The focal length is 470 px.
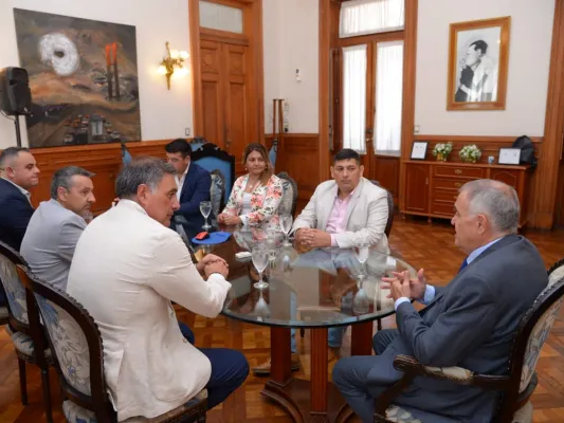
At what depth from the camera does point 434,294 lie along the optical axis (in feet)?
6.18

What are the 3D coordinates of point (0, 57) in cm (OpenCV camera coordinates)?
(-287, -157, 472)

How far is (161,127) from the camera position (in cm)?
637

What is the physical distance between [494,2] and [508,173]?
6.90ft

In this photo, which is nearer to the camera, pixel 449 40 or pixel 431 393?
pixel 431 393

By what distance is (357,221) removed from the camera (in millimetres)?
2765

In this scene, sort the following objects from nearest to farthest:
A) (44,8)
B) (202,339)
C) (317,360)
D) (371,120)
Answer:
(317,360)
(202,339)
(44,8)
(371,120)

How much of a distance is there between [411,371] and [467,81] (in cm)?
552

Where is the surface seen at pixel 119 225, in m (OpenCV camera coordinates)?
(-0.50, 0.04, 1.43)

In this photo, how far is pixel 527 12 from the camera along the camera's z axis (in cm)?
559

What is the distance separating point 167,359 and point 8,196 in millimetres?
1456

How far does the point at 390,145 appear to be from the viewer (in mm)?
7253

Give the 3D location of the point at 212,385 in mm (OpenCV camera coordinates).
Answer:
(-247, 615, 1655)

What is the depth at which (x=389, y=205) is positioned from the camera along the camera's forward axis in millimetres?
2766

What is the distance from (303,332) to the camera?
3.01 metres

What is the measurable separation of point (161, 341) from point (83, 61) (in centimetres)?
487

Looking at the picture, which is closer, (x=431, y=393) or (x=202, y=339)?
(x=431, y=393)

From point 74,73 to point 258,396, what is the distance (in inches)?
176

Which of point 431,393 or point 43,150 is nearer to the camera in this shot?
point 431,393

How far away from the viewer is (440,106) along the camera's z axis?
20.9 ft

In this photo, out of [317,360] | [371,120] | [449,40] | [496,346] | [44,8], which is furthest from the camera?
[371,120]

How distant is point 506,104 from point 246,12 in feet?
13.3

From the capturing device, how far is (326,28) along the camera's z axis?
7366mm
